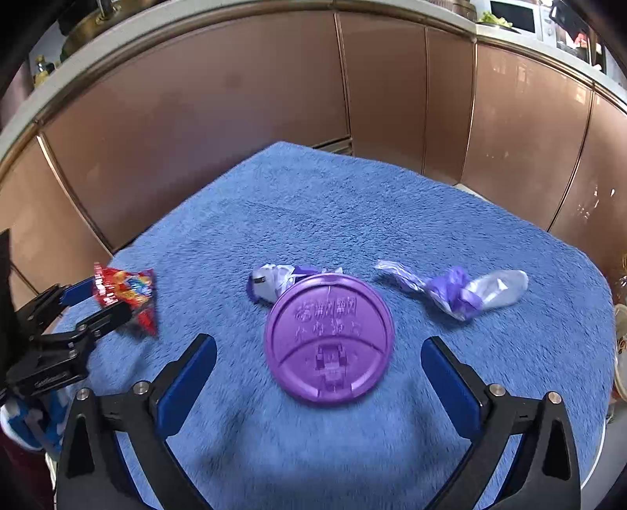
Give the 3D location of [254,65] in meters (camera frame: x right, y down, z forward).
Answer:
(-0.109, -0.342, 0.293)

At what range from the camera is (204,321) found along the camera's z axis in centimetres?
18.7

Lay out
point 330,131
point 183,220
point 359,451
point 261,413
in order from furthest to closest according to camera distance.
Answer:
1. point 330,131
2. point 183,220
3. point 261,413
4. point 359,451

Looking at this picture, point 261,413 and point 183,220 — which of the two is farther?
point 183,220

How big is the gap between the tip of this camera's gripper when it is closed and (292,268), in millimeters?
58

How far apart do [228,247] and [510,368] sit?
0.276 metres

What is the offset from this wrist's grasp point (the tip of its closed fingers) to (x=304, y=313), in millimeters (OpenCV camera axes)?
(-9, -11, 5)

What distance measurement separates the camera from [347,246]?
216mm

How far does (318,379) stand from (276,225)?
0.169m

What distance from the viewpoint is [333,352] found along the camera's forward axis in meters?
0.128

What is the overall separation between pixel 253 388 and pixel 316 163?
0.295 metres

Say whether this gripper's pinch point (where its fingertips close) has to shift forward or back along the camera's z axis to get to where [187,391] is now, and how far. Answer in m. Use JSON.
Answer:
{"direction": "back", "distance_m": 0.055}

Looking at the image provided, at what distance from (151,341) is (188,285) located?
0.226ft

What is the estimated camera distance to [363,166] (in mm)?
299

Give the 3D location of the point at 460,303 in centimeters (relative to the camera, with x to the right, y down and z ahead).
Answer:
(9.1, 2.4, 13.6)

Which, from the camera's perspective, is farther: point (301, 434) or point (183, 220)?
point (183, 220)

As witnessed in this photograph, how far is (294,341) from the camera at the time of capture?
13.1cm

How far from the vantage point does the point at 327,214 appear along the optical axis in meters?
0.249

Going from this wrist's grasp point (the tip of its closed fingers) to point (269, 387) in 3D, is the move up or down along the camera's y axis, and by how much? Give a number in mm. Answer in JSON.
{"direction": "down", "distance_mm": 45}

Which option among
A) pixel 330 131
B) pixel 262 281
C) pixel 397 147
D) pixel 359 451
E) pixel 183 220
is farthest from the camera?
pixel 397 147

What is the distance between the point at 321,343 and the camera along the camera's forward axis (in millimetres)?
130

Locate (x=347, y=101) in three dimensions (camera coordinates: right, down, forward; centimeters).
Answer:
(6.2, -35.4, 42.8)

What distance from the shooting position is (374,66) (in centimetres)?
39.0

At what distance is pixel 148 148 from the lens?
29.1cm

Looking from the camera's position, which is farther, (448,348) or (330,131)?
(330,131)

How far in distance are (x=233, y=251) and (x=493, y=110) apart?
3.090ft

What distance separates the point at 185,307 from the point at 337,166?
0.256 m
